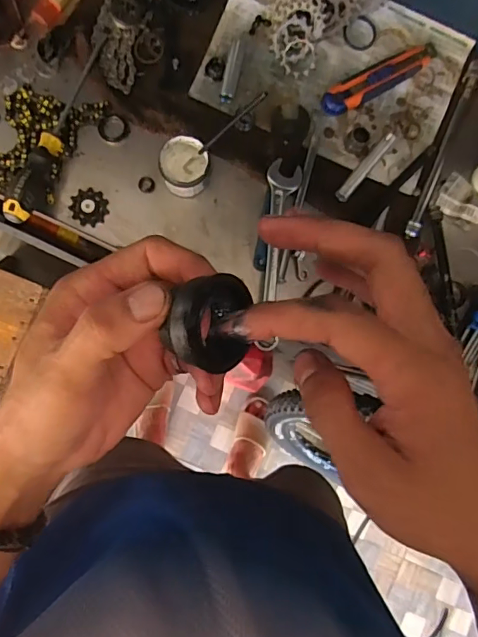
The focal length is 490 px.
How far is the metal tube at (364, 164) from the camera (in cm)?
57.7
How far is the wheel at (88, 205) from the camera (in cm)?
55.4
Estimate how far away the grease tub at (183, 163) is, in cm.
54.5
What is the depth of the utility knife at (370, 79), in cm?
57.7
